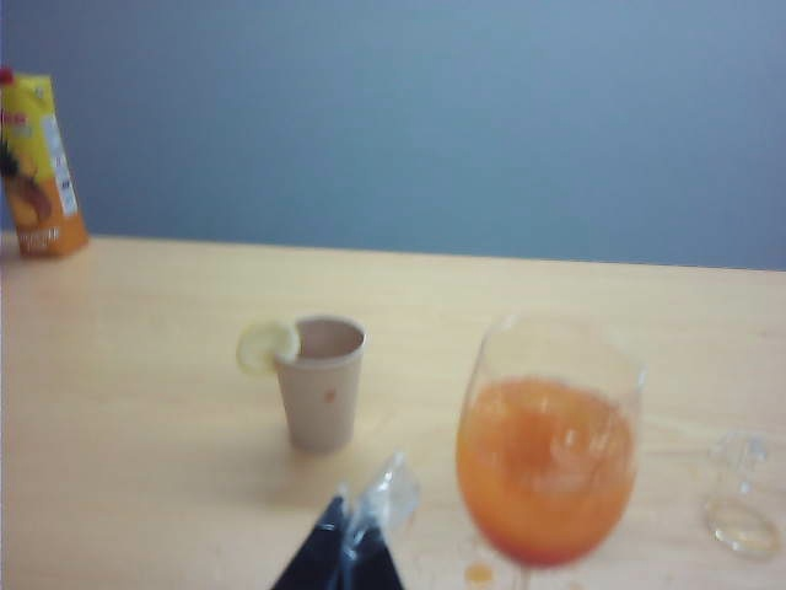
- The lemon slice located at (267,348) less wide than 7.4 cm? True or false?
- true
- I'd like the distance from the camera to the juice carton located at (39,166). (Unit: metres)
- 0.736 m
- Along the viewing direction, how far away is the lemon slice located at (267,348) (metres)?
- 0.415 m
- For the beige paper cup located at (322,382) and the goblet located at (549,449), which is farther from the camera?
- the beige paper cup
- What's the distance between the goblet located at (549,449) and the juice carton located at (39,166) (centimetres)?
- 77.6 cm
